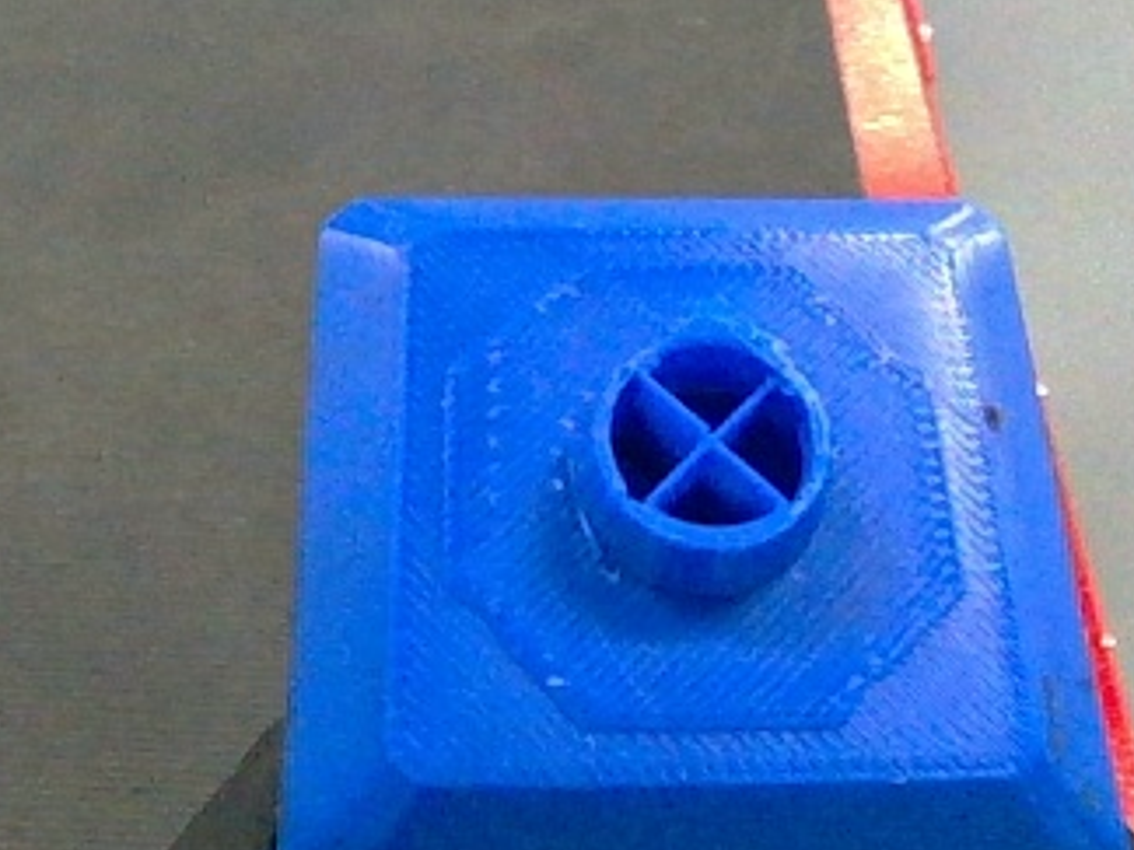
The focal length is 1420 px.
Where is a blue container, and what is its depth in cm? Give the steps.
Location: (691, 694)
Edge pixels: (299, 599), (1076, 599)
Apparent span = 1076 - 299 = 777 px
Physical span ≈ 4.1 cm
Depth = focal length × physical span / apparent span = 1420 × 4.1 / 777 = 7.5 cm
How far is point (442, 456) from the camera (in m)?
0.075
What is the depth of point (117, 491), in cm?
35.8
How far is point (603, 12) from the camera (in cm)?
52.5
